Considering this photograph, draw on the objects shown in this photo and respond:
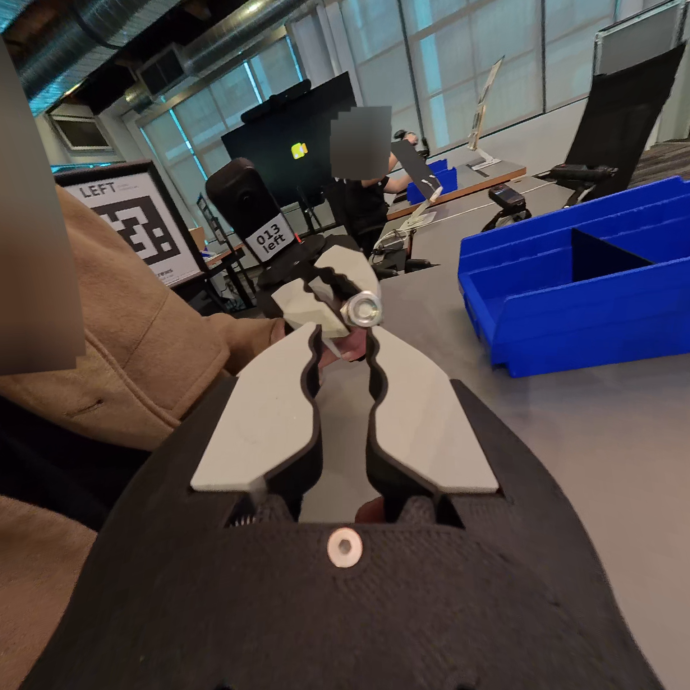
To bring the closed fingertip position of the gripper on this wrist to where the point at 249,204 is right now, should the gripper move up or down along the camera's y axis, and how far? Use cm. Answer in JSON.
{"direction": "up", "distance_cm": 10.7}

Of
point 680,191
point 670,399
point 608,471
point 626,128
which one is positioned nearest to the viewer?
point 608,471

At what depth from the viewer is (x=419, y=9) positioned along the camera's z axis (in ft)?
11.766

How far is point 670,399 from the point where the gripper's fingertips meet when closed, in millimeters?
281

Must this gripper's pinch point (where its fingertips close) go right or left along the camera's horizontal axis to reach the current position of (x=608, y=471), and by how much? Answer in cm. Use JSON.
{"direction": "right", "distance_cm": 18.7}

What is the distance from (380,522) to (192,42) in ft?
17.366

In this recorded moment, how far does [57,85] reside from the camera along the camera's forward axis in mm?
2992

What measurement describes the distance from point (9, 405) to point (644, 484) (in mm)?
415

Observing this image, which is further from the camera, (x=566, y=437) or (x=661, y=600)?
(x=566, y=437)

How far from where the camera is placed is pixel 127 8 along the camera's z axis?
2.485 metres

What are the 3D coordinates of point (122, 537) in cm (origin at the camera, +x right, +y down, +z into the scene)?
(-4.2, 3.6, 5.5)

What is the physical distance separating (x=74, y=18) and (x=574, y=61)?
5.337m

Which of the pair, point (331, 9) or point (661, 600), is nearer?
point (661, 600)

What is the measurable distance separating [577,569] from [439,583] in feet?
0.087

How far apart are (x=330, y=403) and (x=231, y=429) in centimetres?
30.1

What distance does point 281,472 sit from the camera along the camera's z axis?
2.61 inches

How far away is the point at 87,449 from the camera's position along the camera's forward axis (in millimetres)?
213

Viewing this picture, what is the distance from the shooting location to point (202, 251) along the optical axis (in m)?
2.727

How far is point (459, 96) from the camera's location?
13.000 ft

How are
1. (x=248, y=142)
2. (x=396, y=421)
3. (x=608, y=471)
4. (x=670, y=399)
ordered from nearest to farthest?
(x=396, y=421)
(x=608, y=471)
(x=670, y=399)
(x=248, y=142)

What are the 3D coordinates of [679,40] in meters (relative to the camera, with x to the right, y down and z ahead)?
(1.260, -1.147, 1.091)

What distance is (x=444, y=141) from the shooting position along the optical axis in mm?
4266

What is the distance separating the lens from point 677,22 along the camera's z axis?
3.507 feet

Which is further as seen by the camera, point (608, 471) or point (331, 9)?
point (331, 9)

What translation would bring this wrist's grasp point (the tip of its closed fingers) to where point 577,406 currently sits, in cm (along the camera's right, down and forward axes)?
(20.4, 6.2, 11.0)

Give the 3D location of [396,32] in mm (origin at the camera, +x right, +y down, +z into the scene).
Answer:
(660, -4029, 3728)

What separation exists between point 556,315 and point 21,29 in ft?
15.645
